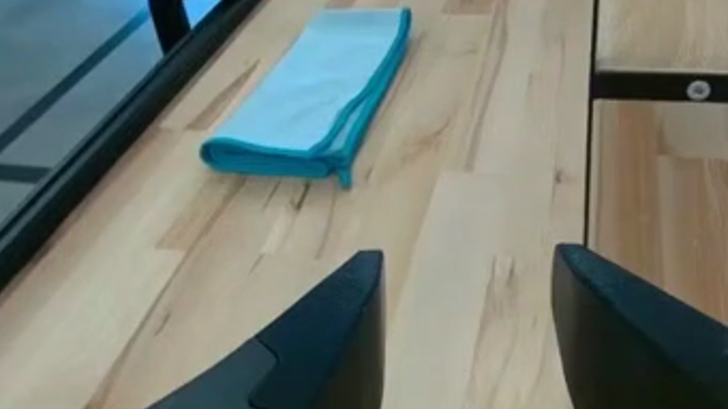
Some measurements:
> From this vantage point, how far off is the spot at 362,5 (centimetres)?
63.5
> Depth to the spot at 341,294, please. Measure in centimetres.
8.8
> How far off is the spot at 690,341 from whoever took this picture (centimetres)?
7.2
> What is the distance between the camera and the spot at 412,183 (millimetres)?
433
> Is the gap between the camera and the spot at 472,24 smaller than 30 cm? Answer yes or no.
no
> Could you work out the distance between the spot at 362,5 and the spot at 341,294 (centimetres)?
58.2
